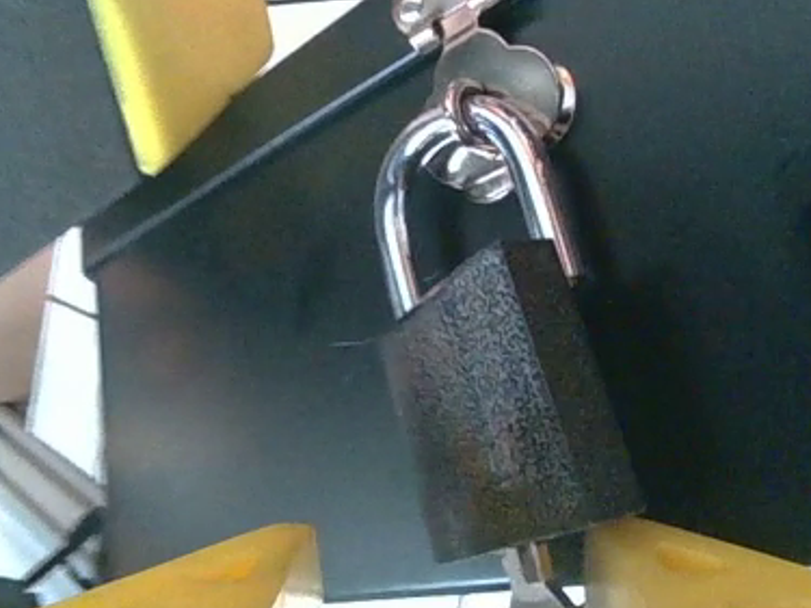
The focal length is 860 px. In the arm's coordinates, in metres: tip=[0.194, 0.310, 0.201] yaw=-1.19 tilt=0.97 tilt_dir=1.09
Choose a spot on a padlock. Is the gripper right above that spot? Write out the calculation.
Padlock: pixel (498, 388)
Going straight down, the gripper lands at: (450, 566)
Error right in the picture ≈ 0.011 m
Error up in the picture ≈ 0.018 m
Picture right, in the arm's axes = (cos(yaw), sin(yaw)) = (cos(-1.19), sin(-1.19)) = (0.372, -0.928)
Picture up, in the arm's axes = (-sin(yaw), cos(yaw)) = (0.928, 0.372)
Move = error right × picture right + error up × picture up = 0.011 × (0.372, -0.928) + 0.018 × (0.928, 0.372) = (0.021, -0.004) m
Target = tip + move = (0.194, 0.310) + (0.021, -0.004) = (0.215, 0.306) m
Distance to move = √(0.021² + (-0.004)²) = 0.021 m
Lined up (within 0.02 m)? 0.021 ≥ 0.02, so no
